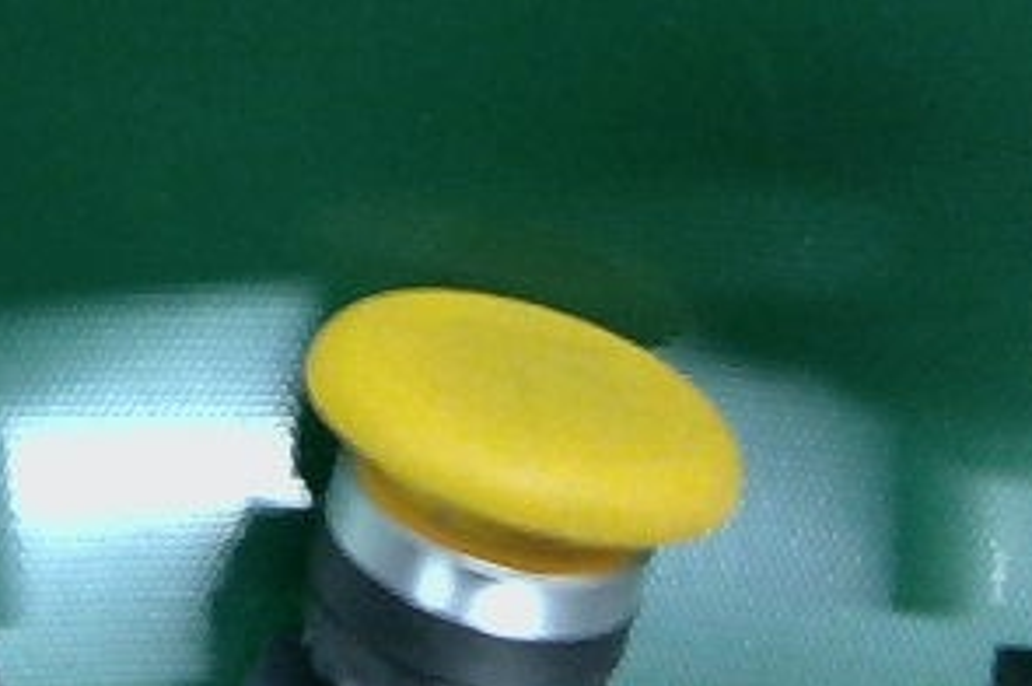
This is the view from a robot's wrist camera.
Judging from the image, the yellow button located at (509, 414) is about 3.8 cm long.
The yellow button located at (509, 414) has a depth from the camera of 13.8 cm.
